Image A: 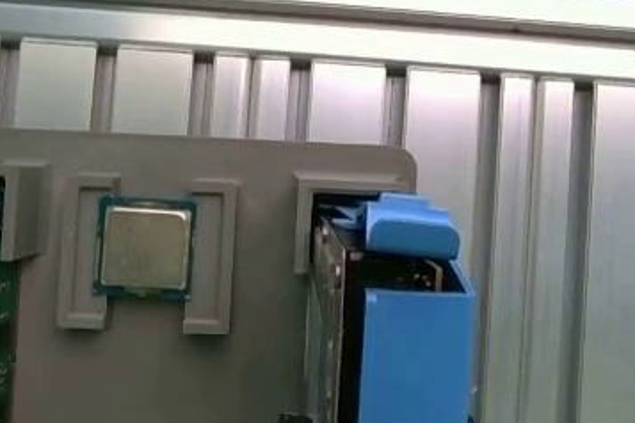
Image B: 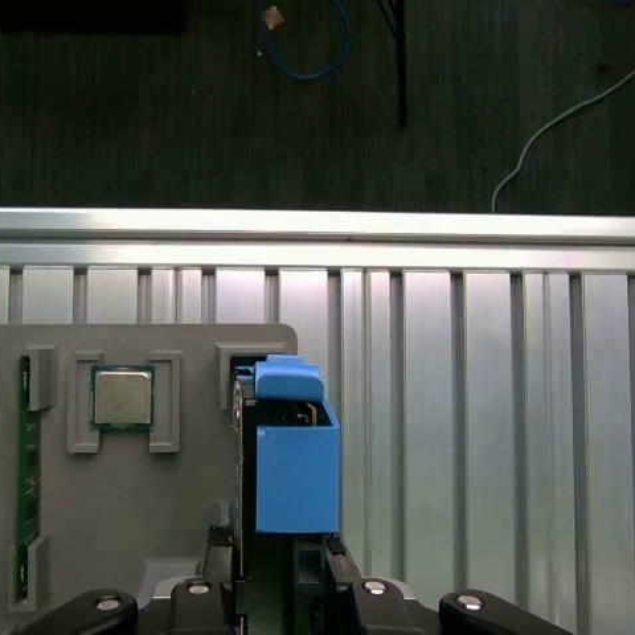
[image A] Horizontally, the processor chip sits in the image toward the left.
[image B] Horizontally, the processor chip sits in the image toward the left.
